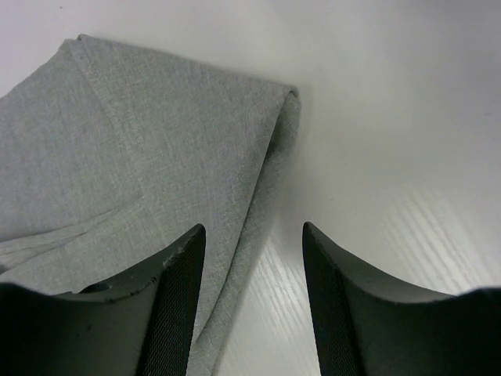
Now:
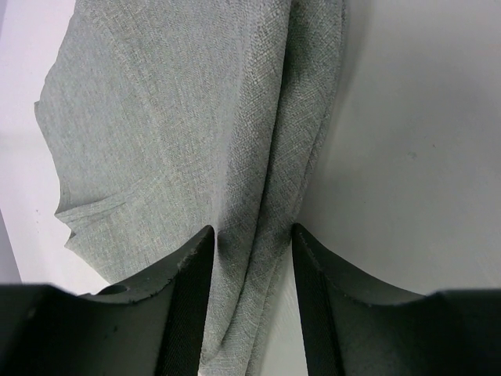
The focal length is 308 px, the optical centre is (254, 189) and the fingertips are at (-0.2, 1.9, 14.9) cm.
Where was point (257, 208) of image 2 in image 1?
[241, 227]
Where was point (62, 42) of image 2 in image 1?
[22, 82]
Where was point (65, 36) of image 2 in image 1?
[28, 78]
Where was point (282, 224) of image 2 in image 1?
[258, 240]
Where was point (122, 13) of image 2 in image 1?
[122, 80]
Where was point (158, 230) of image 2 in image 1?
[126, 256]
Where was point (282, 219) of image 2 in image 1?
[258, 236]
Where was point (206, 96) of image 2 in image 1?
[196, 152]
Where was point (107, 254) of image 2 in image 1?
[58, 284]
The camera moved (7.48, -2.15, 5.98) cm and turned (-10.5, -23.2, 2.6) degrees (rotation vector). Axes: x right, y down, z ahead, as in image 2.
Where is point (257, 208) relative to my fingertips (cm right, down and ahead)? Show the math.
In image 1: (241, 227)
Lens distortion: small
Corrected for the turn = (241, 227) rotated by (10.5, 23.2, -2.6) degrees = (371, 168)
Parallax in x = 371 - 257 = 114 px
Pixels from centre = 371 - 254 = 117 px
Depth = (focal length * move right - pixels from centre * move ahead) / parallax = (308 * 7.48 - 117 * 5.98) / 114 = (2303.84 - 699.66) / 114 = 1604.18 / 114 = 14.1 cm
Right of the camera = (x - centre x) * depth / focal length = (257 - 254) * 14.1 / 308 = 0.1 cm
Down from the camera = (y - centre y) * depth / focal length = (208 - 189) * 14.1 / 308 = 0.9 cm
Offset = (right, down, depth) - fingertips = (0.1, 0.9, 14.1) - (-0.2, 1.9, 14.9) = (0.3, -1.0, -0.8) cm
Between the fingers? maybe
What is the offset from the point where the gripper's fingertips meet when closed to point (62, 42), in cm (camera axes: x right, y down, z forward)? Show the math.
In image 1: (22, 82)
Lens distortion: small
Corrected for the turn = (22, 82) rotated by (10.5, 23.2, -2.6) degrees = (164, 48)
Parallax in x = 164 - 62 = 102 px
Pixels from centre = 164 - 254 = -90 px
Depth = (focal length * move right - pixels from centre * move ahead) / parallax = (308 * 7.48 - (-90) * 5.98) / 102 = (2303.84 - (-538.2)) / 102 = 2842.04 / 102 = 27.9 cm
Right of the camera: about -17.8 cm
Down from the camera: about -13.5 cm
Offset = (right, down, depth) - fingertips = (-17.8, -13.5, 27.9) - (-0.2, 1.9, 14.9) = (-17.6, -15.4, 13.0) cm
Between the fingers? no
